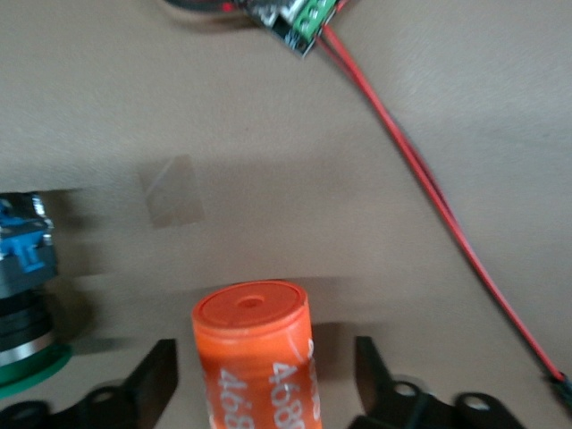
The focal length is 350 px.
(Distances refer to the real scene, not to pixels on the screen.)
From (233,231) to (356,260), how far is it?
0.186ft

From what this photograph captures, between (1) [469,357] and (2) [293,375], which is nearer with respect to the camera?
(2) [293,375]

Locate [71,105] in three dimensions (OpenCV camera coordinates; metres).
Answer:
(-0.091, -0.047, 0.144)

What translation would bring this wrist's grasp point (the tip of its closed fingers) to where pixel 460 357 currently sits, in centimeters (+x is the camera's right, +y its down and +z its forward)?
(9.4, 0.5, 0.2)

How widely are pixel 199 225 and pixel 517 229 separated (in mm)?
143

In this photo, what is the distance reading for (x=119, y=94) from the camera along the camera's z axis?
0.143 m

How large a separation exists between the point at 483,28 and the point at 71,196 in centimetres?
18.8

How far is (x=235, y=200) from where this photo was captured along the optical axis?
0.498 feet

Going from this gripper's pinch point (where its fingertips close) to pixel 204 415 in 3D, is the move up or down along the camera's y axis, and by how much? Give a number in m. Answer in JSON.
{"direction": "down", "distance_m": 0.036}

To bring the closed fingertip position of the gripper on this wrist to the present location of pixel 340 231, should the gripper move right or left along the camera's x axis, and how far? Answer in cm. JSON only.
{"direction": "right", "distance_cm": 3.4}

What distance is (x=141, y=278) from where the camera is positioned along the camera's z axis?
6.22 inches

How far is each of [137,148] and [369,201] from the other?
0.103 meters

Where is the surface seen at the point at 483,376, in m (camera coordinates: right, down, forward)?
(0.096, 0.078, 0.168)

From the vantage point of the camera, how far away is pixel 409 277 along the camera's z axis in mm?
159

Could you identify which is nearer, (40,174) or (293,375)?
(293,375)

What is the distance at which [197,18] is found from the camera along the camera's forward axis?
0.454ft

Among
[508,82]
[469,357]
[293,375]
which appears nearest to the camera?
[293,375]

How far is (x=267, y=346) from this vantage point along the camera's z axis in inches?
4.59

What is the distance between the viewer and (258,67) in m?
0.142

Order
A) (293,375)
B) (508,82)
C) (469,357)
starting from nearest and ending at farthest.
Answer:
(293,375)
(508,82)
(469,357)

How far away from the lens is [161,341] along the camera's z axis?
146 mm

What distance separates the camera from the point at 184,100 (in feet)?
0.473

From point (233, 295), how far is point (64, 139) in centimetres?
9.8

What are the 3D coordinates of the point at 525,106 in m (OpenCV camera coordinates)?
(0.100, -0.047, 0.146)

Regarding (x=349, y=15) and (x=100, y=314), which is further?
(x=100, y=314)

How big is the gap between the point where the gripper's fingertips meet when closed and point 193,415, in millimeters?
52

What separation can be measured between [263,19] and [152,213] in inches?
3.63
